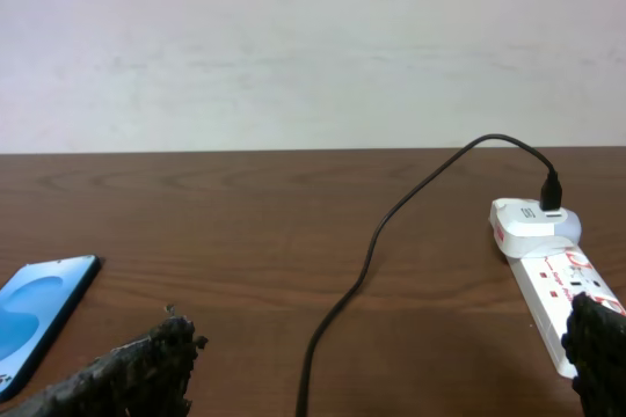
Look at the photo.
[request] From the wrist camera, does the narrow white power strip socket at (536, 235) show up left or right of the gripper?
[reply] I'm going with right.
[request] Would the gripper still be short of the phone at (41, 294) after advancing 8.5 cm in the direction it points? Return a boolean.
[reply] True
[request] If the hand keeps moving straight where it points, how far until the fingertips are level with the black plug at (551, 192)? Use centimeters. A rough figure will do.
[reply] The black plug at (551, 192): 23 cm.
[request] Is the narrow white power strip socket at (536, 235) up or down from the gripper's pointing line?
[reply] It's down.
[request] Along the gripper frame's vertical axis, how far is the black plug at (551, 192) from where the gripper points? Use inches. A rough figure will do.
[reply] Move the gripper 2 in down.
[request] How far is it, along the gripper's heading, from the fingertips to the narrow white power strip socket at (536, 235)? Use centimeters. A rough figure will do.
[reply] About 21 cm along the axis.
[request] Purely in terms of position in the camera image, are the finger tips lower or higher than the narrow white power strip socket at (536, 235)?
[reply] The finger tips are lower in the camera image.
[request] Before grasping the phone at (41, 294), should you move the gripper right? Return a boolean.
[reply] False
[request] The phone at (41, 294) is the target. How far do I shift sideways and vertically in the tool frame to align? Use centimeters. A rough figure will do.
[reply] Move the gripper 30 cm to the left and 14 cm down.
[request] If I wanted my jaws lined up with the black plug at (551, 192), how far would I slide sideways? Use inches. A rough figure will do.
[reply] Maybe 6 in to the right.
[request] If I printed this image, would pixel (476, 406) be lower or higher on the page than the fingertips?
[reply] Pixel (476, 406) is lower in the image.
